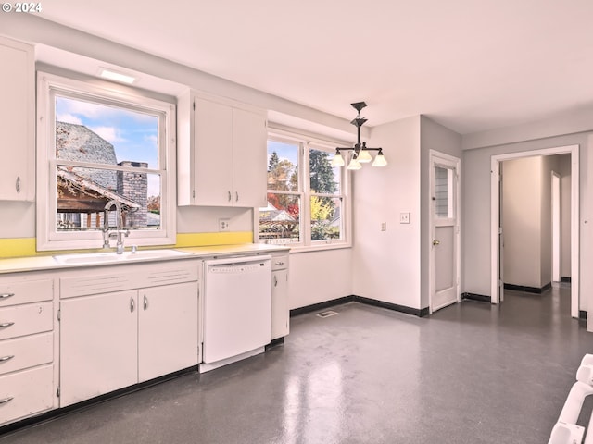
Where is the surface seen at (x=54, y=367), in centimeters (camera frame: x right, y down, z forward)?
(-147, 88, 204)

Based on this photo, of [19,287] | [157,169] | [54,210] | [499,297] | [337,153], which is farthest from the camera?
[499,297]

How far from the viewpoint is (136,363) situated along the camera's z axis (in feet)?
7.72

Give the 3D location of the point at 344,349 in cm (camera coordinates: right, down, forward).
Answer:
(45, 121, 319)

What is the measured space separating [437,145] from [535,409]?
3266mm

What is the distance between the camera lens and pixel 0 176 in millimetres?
2125

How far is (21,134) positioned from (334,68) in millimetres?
2373

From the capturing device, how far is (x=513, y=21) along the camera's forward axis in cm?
222

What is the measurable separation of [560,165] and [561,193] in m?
0.55

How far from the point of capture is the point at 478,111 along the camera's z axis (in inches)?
158

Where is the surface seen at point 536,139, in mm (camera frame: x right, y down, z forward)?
(3158, -1089, 4426)

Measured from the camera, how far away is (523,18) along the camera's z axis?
218 centimetres

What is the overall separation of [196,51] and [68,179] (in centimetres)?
145

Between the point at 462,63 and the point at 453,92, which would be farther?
the point at 453,92

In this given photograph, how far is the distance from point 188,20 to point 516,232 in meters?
5.79

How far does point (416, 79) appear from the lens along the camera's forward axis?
312cm

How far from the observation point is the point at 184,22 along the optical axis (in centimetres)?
227

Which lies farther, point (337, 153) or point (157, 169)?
point (337, 153)

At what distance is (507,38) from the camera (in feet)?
7.93

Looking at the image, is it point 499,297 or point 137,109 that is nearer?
point 137,109

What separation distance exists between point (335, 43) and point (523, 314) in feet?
13.3

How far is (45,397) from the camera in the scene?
2008 mm

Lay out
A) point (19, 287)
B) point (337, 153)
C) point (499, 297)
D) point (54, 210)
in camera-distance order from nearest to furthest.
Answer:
point (19, 287)
point (54, 210)
point (337, 153)
point (499, 297)
